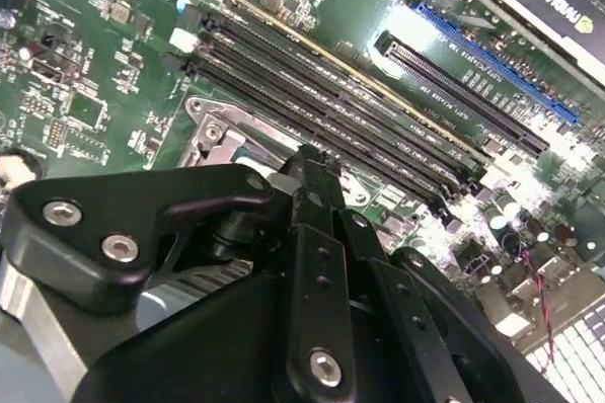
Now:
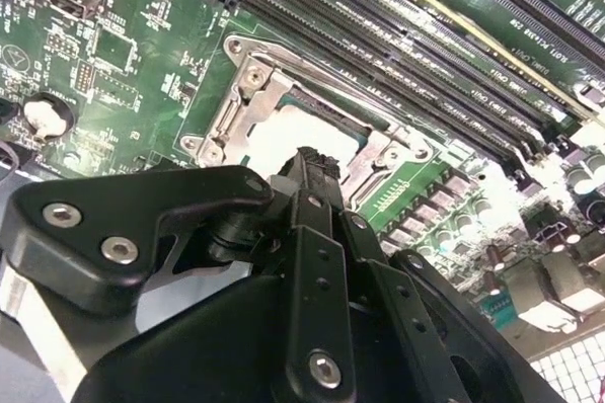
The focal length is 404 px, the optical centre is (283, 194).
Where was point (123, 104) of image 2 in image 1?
[91, 158]
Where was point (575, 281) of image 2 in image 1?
[503, 308]
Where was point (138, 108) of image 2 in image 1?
[105, 162]
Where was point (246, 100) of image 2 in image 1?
[205, 153]
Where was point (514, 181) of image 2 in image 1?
[439, 219]
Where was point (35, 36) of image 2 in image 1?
[13, 98]
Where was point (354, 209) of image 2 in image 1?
hidden
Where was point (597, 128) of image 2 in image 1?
[498, 172]
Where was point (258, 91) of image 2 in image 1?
[216, 145]
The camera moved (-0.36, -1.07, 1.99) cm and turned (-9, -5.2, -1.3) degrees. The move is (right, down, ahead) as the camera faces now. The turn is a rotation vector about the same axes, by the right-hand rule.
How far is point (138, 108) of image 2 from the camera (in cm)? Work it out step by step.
Match in image 1: (105, 162)
Lens distortion: small
Corrected for the turn = (105, 162) rotated by (9, 5.2, 1.3) degrees = (145, 95)
Disparity in y = 95 - 108 = -13 px
Pixels from centre = 95 - 194 = -99 px
Depth = (focal length * move down - pixels from centre * move ahead) / disparity = (404 * (-1.07) - (-99) * 1.99) / (-13) = (-432.28 - (-197.01)) / (-13) = -235.27 / (-13) = 18.1 cm
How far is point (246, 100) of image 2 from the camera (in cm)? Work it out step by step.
Match in image 1: (205, 153)
Lens distortion: small
Corrected for the turn = (205, 153) rotated by (9, 5.2, 1.3) degrees = (243, 87)
Disparity in y = 87 - 100 = -13 px
Pixels from centre = 87 - 194 = -107 px
Depth = (focal length * move down - pixels from centre * move ahead) / disparity = (404 * (-1.07) - (-107) * 1.99) / (-13) = (-432.28 - (-212.93)) / (-13) = -219.35 / (-13) = 16.9 cm
